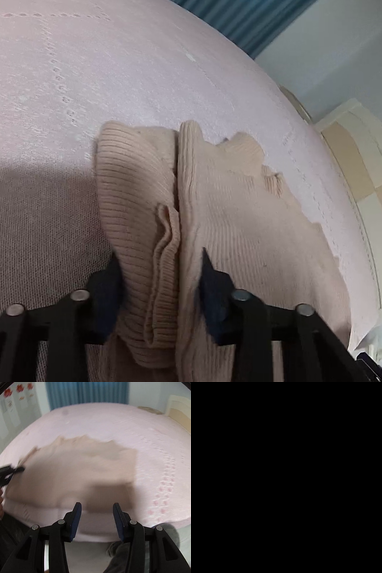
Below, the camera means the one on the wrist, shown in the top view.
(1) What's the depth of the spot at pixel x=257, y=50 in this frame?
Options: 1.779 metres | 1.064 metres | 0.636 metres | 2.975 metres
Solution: 1.779 metres
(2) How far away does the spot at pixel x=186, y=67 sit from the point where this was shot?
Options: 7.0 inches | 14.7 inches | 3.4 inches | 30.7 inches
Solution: 14.7 inches
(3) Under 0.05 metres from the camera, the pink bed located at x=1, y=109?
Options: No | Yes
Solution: No
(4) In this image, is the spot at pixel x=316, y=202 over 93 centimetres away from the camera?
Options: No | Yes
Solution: No
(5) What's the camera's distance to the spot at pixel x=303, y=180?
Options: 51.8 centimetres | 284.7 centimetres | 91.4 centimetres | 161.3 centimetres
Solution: 51.8 centimetres
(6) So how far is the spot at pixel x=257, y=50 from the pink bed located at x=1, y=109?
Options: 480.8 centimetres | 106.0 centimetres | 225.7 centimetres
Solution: 225.7 centimetres
